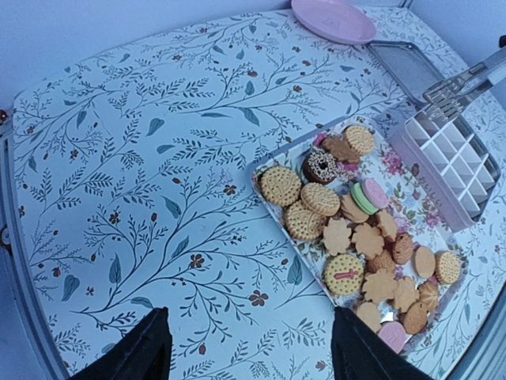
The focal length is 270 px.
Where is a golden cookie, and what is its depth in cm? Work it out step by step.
Pixel: (319, 198)
Endpoints: (301, 190), (338, 208)
Size in the image = √((338 - 301)² + (208 - 190)²) = 41 px
Actual size ≈ 4.7 cm
Distance from the camera = focal length × actual size / size in the image = 270 × 4.7 / 41 = 31.0 cm
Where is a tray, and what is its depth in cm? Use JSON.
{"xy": [412, 207], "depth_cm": 33.3}
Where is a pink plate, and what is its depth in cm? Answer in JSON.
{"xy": [334, 20], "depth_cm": 50.9}
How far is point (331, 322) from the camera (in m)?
0.26
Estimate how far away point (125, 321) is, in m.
0.23
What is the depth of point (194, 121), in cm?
34.5
